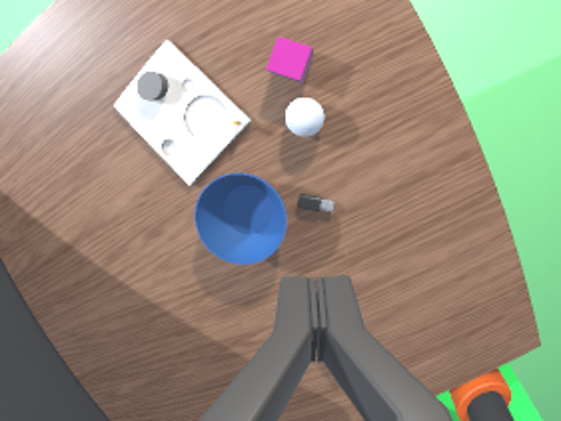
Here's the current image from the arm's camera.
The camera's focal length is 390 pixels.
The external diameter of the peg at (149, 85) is 34 mm.
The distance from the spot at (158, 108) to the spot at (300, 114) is 177 mm.
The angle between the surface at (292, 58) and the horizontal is 1 deg.
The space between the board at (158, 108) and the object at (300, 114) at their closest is 43 mm.
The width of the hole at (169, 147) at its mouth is 21 mm.
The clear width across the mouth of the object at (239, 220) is 101 mm.
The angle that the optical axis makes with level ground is 74 deg.
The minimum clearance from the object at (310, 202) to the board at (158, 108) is 100 mm.
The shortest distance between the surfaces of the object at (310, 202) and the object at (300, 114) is 68 mm.
